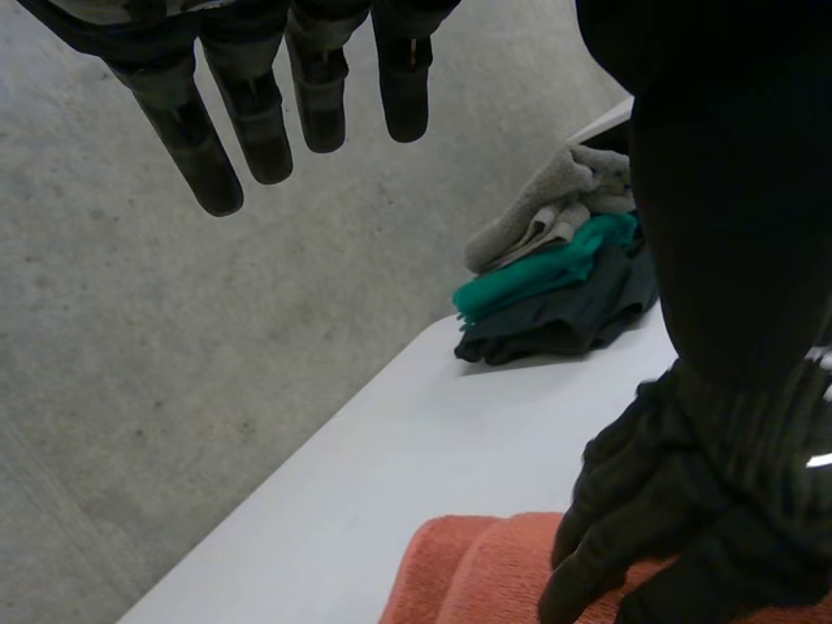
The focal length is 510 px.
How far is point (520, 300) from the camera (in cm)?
62.1
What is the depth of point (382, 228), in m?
0.98
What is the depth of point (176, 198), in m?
0.70
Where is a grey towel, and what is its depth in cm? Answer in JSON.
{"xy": [585, 181], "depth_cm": 57.1}
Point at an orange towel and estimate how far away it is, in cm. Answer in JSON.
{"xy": [472, 568], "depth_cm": 25.3}
